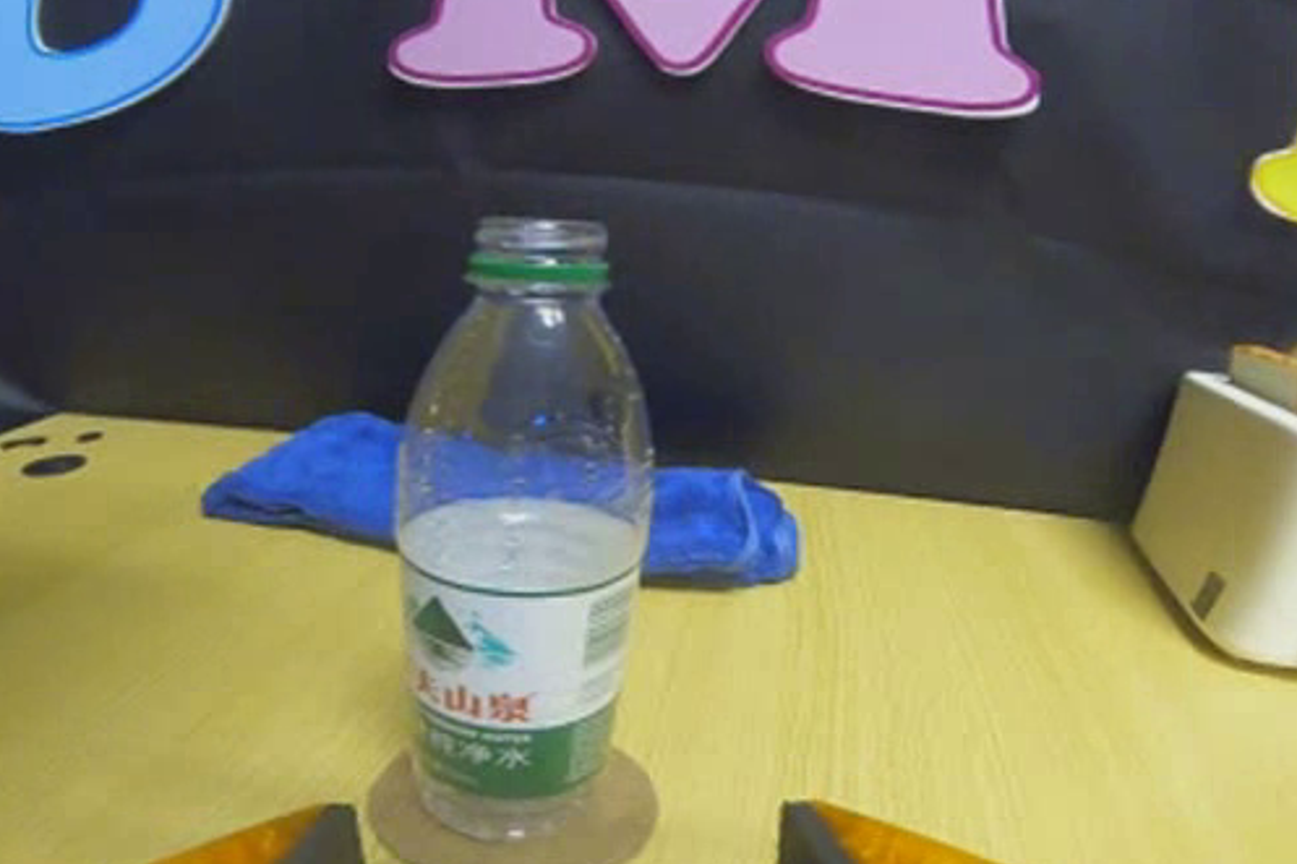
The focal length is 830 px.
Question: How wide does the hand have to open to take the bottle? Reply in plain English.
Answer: The real-world width of the bottle is close to 5.7 cm.

